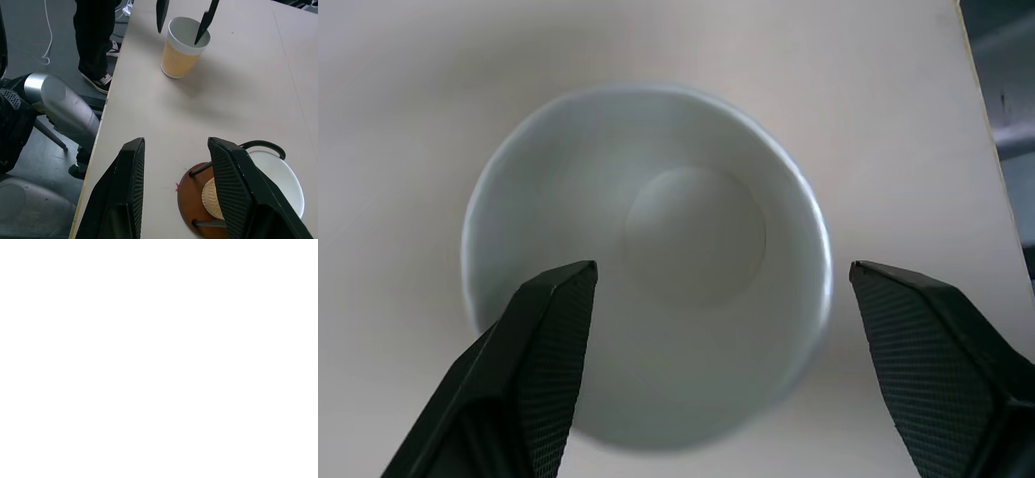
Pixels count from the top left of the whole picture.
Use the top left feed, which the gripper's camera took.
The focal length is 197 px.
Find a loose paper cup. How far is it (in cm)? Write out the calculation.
Pixel: (183, 48)
Edges: (164, 44), (202, 52)
Span in the image = √((202 − 164)² + (52 − 44)²) = 39 px
True span ≈ 6.1 cm
Distance = focal length × true span / span in the image = 197 × 6.1 / 39 = 30.8 cm
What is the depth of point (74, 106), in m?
0.45
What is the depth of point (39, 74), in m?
0.38
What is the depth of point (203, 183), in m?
0.29
